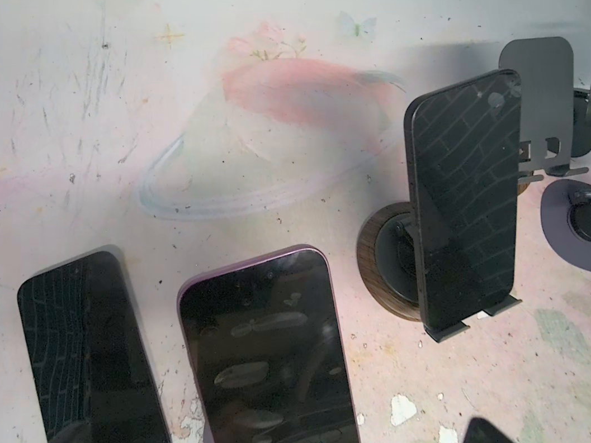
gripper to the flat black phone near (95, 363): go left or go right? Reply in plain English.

From the hand's current position, the flat black phone near (95, 363) is to the left.

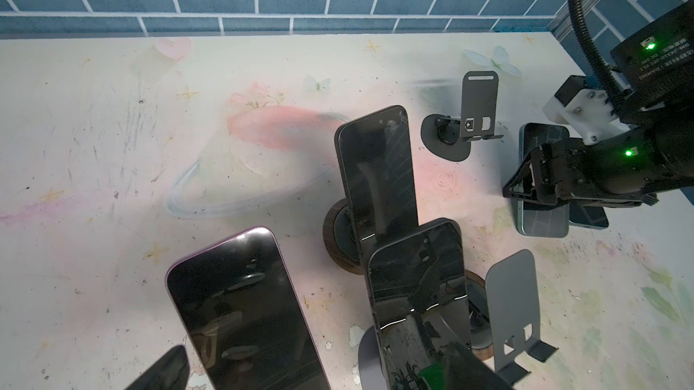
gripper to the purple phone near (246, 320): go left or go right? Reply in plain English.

From the hand's current position, the purple phone near (246, 320) is to the left.

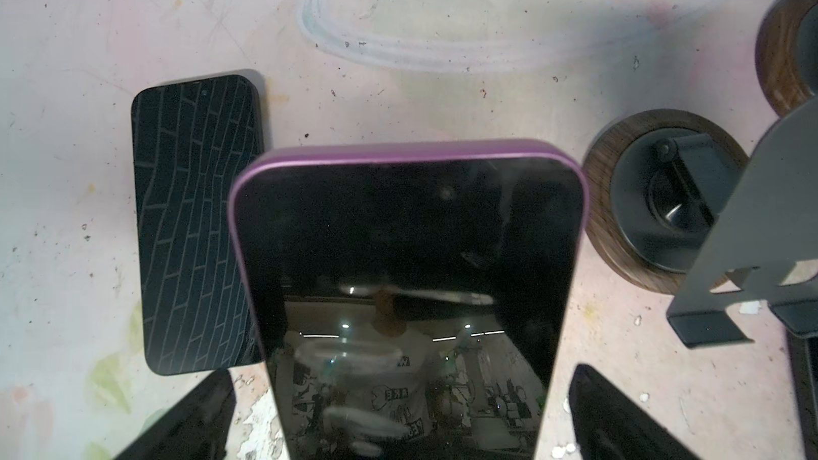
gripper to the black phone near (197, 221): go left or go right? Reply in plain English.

From the hand's current position, the black phone near (197, 221) is to the left.

